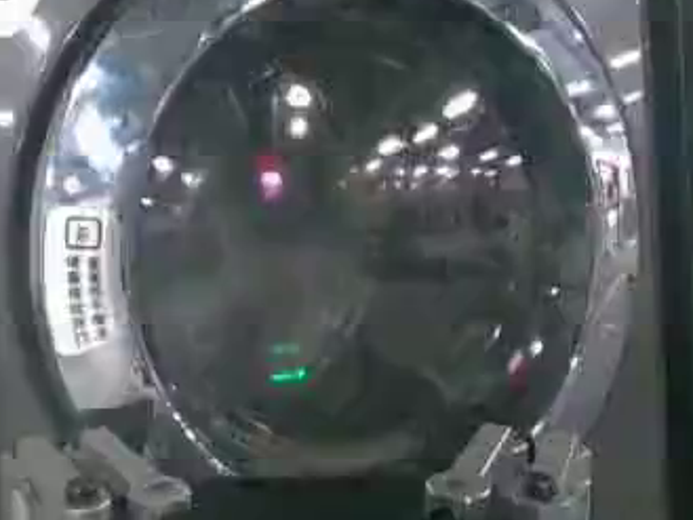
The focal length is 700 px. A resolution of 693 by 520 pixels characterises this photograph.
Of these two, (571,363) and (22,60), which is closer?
(22,60)

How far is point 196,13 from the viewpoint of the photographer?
52.9cm

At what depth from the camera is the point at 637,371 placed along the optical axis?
2.391 ft

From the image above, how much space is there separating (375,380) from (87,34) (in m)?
0.38

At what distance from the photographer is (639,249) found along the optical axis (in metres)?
0.71

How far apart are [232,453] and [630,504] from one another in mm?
419

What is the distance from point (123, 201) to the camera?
52.5 cm

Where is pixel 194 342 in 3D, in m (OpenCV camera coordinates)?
(-0.131, 0.070, 0.586)

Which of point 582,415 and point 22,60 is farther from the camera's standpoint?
point 582,415

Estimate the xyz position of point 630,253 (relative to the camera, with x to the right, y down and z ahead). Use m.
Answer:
(0.267, -0.006, 0.705)

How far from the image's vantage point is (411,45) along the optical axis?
2.022 feet

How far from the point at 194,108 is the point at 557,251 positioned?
0.36 metres

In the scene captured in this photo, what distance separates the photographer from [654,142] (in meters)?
0.72

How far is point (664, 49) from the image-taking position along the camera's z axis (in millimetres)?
709

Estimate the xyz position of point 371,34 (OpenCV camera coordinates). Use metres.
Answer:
(0.019, -0.194, 0.602)

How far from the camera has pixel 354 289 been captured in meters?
0.63

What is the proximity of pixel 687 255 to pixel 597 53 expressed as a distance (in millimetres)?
218

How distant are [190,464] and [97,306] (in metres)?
0.15

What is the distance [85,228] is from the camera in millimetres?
513

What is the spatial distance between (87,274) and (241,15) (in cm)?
23.9
